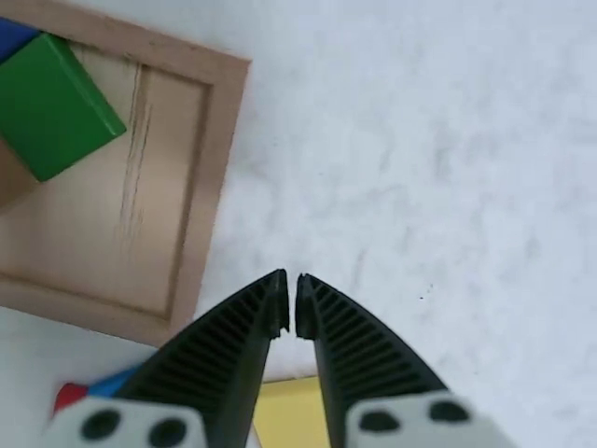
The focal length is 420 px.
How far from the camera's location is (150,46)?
139 mm

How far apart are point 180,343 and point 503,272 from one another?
127mm

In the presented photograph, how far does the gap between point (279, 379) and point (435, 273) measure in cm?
8.6

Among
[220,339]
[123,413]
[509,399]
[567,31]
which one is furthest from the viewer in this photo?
[509,399]

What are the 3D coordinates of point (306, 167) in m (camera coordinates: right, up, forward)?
(-0.001, 0.021, 0.153)

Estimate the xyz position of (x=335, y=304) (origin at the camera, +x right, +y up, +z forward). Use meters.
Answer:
(0.007, -0.022, 0.114)

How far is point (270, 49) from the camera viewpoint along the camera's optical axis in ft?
0.453

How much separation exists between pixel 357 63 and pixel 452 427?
110 mm

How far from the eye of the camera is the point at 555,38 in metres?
0.133

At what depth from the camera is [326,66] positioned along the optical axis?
0.140 m

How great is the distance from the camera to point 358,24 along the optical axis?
0.134 m

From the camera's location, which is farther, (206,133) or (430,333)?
(430,333)

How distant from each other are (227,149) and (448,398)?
109 mm

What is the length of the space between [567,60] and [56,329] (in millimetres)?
225

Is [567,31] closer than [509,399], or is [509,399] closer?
[567,31]

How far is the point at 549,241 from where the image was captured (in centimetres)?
16.0

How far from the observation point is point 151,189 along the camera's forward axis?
159mm

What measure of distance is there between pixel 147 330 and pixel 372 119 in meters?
0.129

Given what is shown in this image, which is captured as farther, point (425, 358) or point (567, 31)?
point (425, 358)

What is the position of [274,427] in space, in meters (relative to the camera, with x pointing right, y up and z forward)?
(-0.016, -0.095, 0.197)

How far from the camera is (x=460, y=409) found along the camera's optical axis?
0.251 ft

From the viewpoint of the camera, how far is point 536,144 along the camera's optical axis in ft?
0.479

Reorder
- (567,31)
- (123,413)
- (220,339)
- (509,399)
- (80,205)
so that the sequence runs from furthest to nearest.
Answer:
1. (509,399)
2. (80,205)
3. (567,31)
4. (220,339)
5. (123,413)
